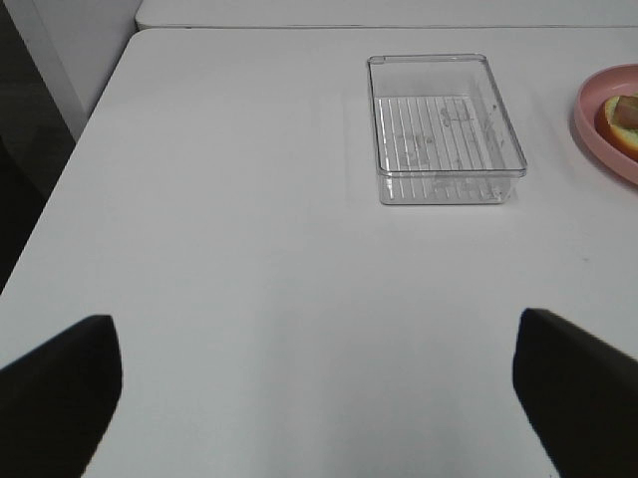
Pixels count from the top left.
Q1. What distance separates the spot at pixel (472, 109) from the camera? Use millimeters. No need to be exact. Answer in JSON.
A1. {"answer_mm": 569}

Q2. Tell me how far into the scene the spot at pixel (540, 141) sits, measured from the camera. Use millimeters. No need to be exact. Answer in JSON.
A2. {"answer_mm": 534}

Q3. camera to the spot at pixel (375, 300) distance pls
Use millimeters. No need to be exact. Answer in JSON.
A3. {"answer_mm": 407}

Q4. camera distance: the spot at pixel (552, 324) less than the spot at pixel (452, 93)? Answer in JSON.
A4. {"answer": true}

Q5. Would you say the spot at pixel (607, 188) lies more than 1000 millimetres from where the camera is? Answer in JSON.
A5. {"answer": false}

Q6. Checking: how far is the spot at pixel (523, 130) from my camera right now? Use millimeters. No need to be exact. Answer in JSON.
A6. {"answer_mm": 546}

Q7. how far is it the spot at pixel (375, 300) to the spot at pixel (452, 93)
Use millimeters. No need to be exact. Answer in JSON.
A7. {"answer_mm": 304}

